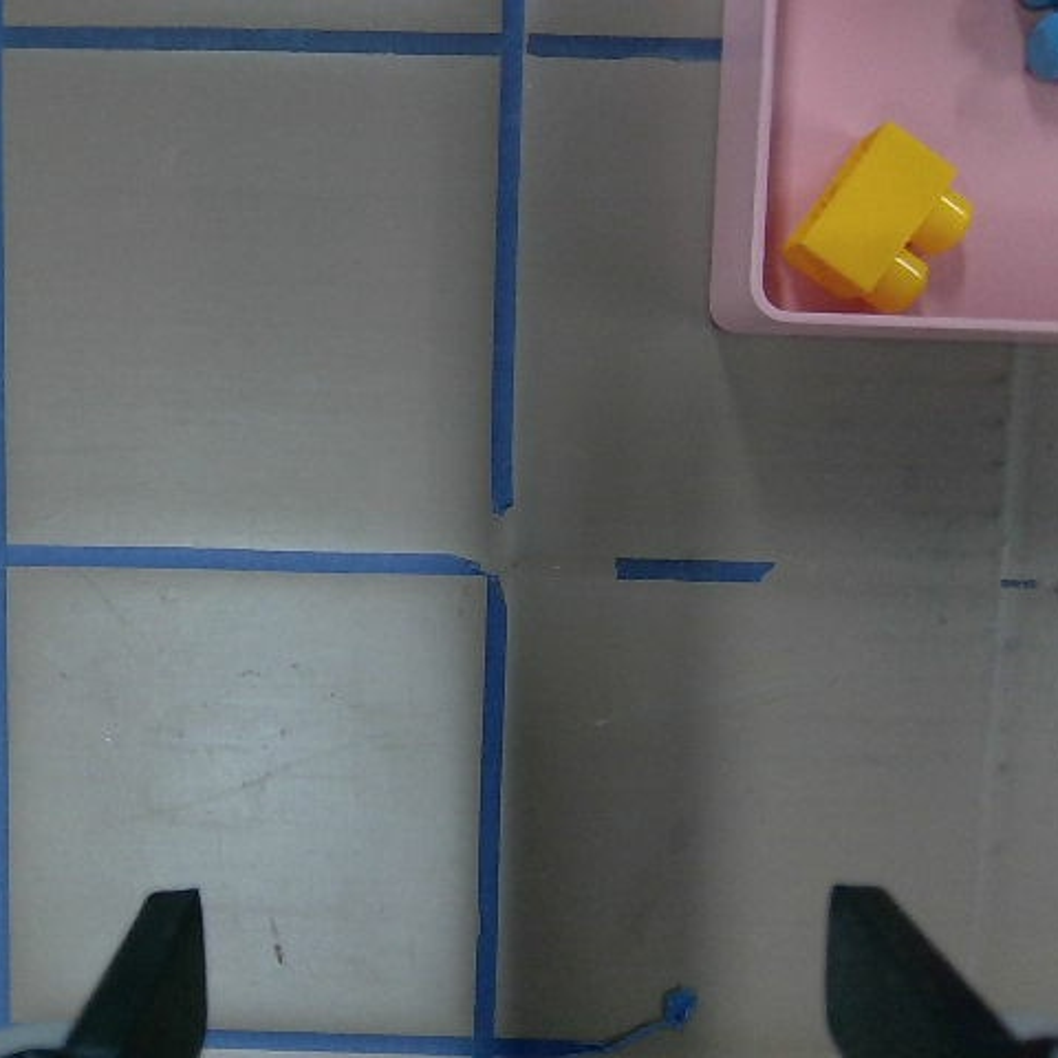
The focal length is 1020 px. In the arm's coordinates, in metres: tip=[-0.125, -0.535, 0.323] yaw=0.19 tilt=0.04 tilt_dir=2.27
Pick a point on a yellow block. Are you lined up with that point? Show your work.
Yellow block: at (873, 214)
Spot straight below the gripper: (481, 602)
Error right in the picture ~ 0.169 m
Error up in the picture ~ 0.171 m
Picture right, in the arm's axes = (cos(yaw), sin(yaw)) = (cos(0.19), sin(0.19)) = (0.982, 0.189)
Picture up, in the arm's axes = (-sin(yaw), cos(yaw)) = (-0.189, 0.982)
Move = error right * picture right + error up * picture up = 0.169 * (0.982, 0.189) + 0.171 * (-0.189, 0.982) = (0.134, 0.200) m
Target = tip + move = (-0.125, -0.535) + (0.134, 0.200) = (0.009, -0.335) m
Distance to move = sqrt(0.134**2 + 0.200**2) = 0.241 m
Lined up (within 0.02 m)? 0.241 >= 0.02, so no
